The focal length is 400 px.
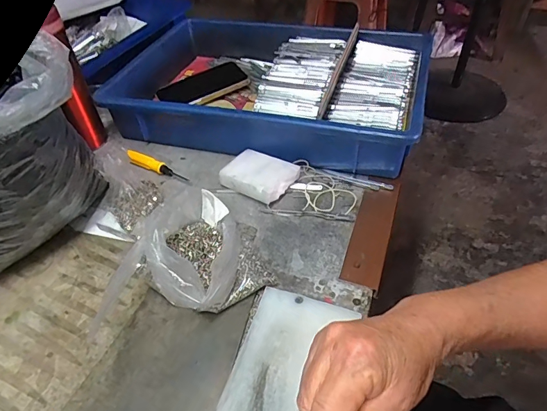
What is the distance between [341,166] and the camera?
50.6 cm

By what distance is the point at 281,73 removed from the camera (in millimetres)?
581

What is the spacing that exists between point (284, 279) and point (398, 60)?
0.395 metres

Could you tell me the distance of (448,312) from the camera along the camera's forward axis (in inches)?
10.55

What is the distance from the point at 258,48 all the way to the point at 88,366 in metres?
0.567

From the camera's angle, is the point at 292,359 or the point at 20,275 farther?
the point at 20,275

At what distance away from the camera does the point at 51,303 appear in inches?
15.50

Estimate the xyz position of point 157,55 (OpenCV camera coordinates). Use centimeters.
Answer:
(-19.8, -25.5, 68.2)

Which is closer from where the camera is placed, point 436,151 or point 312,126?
point 312,126

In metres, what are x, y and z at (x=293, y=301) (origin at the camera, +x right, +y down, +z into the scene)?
(0.019, 0.090, 0.375)

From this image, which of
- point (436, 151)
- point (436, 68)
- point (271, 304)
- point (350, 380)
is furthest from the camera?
point (436, 68)

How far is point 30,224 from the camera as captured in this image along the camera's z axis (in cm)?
37.7

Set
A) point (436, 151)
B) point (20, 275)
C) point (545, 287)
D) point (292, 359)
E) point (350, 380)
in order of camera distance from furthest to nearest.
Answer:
point (436, 151), point (20, 275), point (292, 359), point (545, 287), point (350, 380)

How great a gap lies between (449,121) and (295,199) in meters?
1.321

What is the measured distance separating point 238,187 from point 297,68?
0.744 feet

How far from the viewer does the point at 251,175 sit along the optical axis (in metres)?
0.479

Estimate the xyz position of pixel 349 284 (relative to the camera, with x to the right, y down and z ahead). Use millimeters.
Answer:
(74, 77, 390)

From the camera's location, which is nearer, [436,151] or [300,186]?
[300,186]

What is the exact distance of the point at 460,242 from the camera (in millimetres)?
1201

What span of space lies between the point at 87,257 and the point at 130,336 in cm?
11.5

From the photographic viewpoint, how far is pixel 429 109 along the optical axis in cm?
158.4

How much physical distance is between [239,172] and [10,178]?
0.233 m

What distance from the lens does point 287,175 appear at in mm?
483
